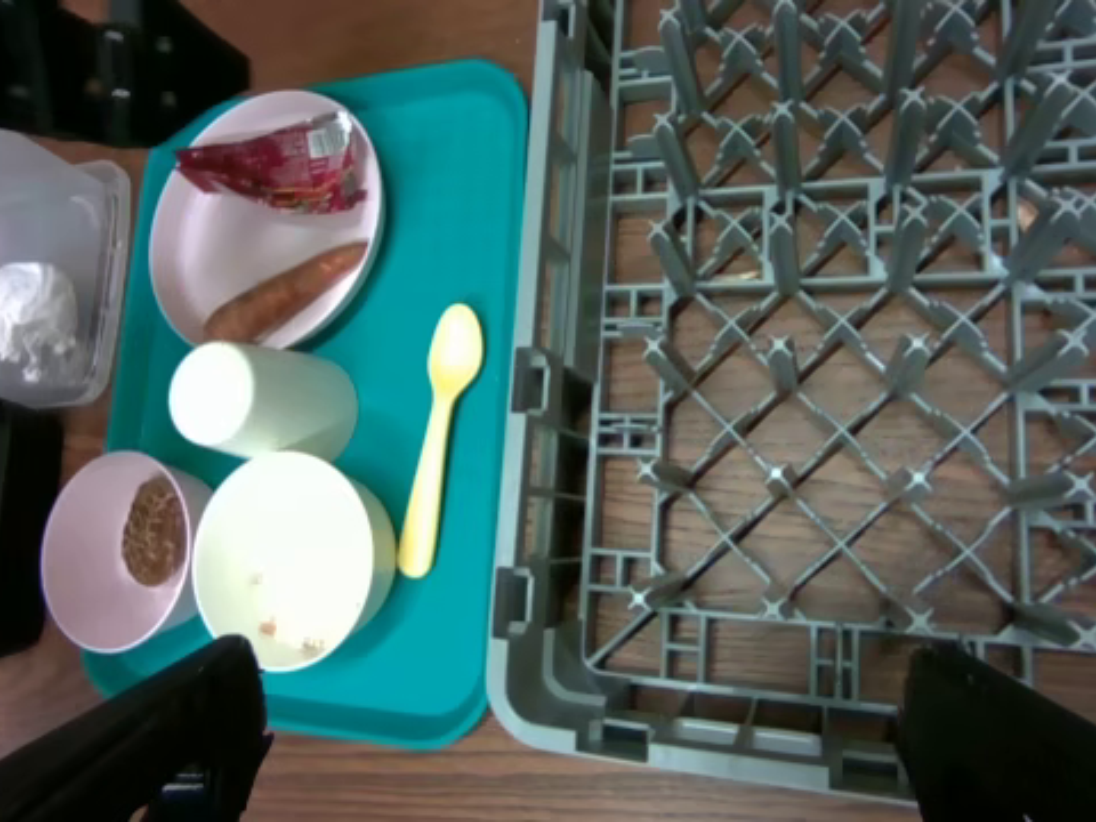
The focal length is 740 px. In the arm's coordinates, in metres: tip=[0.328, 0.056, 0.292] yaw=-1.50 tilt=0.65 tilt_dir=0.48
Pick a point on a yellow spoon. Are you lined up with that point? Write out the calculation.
Yellow spoon: pixel (457, 350)
Going straight down, the gripper lands at: (750, 570)
Gap right in the picture ≈ -0.164 m
Gap up in the picture ≈ 0.123 m
Picture right, in the arm's axes = (cos(yaw), sin(yaw)) = (cos(-1.50), sin(-1.50)) = (0.071, -0.997)
Picture up, in the arm's axes = (-sin(yaw), cos(yaw)) = (0.997, 0.071)
Move = gap right × picture right + gap up × picture up = -0.164 × (0.071, -0.997) + 0.123 × (0.997, 0.071) = (0.111, 0.172) m
Target = tip + move = (0.328, 0.056) + (0.111, 0.172) = (0.439, 0.228) m
Distance to move = √(0.111² + 0.172²) = 0.205 m
Lined up (within 0.02 m)? 0.205 ≥ 0.02, so no
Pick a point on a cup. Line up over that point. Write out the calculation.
Cup: pixel (263, 400)
Going straight down, the gripper lands at: (750, 570)
Gap right in the picture ≈ -0.244 m
Gap up in the picture ≈ 0.085 m
Picture right, in the arm's axes = (cos(yaw), sin(yaw)) = (cos(-1.50), sin(-1.50)) = (0.071, -0.997)
Picture up, in the arm's axes = (-sin(yaw), cos(yaw)) = (0.997, 0.071)
Move = gap right × picture right + gap up × picture up = -0.244 × (0.071, -0.997) + 0.085 × (0.997, 0.071) = (0.067, 0.249) m
Target = tip + move = (0.328, 0.056) + (0.067, 0.249) = (0.395, 0.305) m
Distance to move = √(0.067² + 0.249²) = 0.258 m
Lined up to begin with (within 0.02 m)? 0.258 ≥ 0.02, so no
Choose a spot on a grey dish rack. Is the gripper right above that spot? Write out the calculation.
Grey dish rack: pixel (994, 170)
Going straight down, the gripper lands at: (750, 570)
Gap right in the picture ≈ 0.124 m
Gap up in the picture ≈ 0.194 m
Picture right, in the arm's axes = (cos(yaw), sin(yaw)) = (cos(-1.50), sin(-1.50)) = (0.071, -0.997)
Picture up, in the arm's axes = (-sin(yaw), cos(yaw)) = (0.997, 0.071)
Move = gap right × picture right + gap up × picture up = 0.124 × (0.071, -0.997) + 0.194 × (0.997, 0.071) = (0.202, -0.110) m
Target = tip + move = (0.328, 0.056) + (0.202, -0.110) = (0.530, -0.054) m
Distance to move = √(0.202² + (-0.110)²) = 0.230 m
Lined up (within 0.02 m)? 0.230 ≥ 0.02, so no
